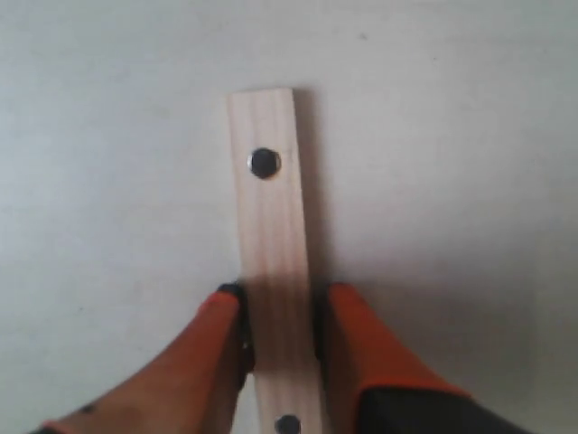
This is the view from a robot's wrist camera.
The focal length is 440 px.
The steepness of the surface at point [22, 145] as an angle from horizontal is 0 deg.
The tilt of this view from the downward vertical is 14 deg.
